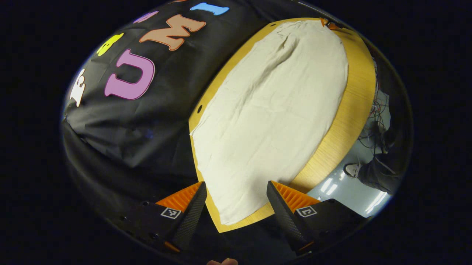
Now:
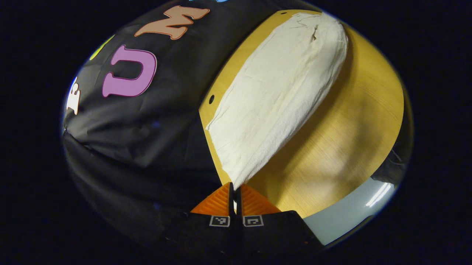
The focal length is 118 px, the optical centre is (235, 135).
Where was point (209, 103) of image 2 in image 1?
[197, 112]
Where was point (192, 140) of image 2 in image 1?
[180, 146]
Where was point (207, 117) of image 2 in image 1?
[194, 126]
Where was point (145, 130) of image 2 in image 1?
[137, 132]
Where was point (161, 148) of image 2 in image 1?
[150, 151]
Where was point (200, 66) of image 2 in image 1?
[192, 77]
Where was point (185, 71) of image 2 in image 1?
[178, 81]
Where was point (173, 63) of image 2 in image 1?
[168, 73]
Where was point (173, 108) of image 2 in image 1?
[165, 114]
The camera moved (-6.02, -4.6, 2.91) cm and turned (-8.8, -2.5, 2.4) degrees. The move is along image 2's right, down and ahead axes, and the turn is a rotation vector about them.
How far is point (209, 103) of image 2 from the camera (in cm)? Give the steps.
Match in image 1: (197, 112)
Lens distortion: too large to triangulate
Estimated depth: about 54.7 cm
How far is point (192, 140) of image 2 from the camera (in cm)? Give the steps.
Match in image 1: (180, 146)
Lens distortion: too large to triangulate
Estimated depth: about 69.5 cm
